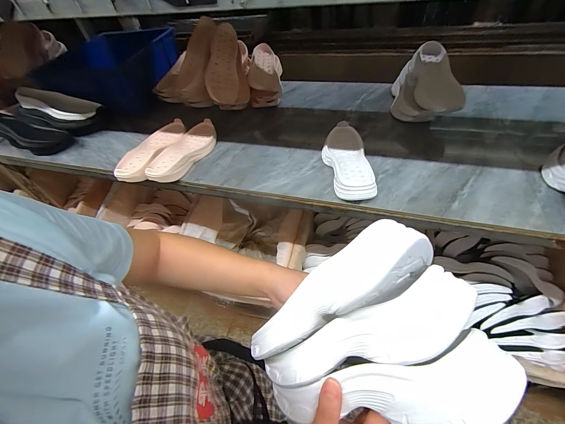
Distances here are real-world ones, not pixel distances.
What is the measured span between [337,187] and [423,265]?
37.5cm

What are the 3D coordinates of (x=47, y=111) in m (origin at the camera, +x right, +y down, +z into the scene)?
(-0.791, -0.337, 0.871)

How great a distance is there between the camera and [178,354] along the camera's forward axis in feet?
0.802

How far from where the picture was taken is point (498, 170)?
60.2 cm

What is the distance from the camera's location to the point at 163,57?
3.508 feet

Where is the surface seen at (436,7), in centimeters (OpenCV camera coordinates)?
(92.6, -122.9, 155.6)

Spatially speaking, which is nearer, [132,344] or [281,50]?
[132,344]

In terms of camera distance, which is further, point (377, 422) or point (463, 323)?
point (377, 422)

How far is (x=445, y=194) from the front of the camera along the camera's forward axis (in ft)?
1.861

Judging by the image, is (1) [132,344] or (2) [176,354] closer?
(1) [132,344]

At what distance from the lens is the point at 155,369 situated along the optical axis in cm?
21.7

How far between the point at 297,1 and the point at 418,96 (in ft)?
1.922

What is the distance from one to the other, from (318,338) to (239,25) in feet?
7.837

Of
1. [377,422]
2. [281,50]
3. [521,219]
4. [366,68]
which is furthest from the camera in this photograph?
[281,50]

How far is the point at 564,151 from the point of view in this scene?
598 millimetres

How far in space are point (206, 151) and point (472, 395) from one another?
73.7cm

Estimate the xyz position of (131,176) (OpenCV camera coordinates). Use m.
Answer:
(-0.393, -0.093, 0.674)

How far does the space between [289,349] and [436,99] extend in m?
0.748

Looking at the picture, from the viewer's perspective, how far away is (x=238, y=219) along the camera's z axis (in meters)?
1.322

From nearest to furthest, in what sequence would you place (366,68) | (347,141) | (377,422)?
(377,422)
(347,141)
(366,68)

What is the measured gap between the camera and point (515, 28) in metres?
1.587

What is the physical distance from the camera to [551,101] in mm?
761

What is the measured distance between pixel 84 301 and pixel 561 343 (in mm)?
1213
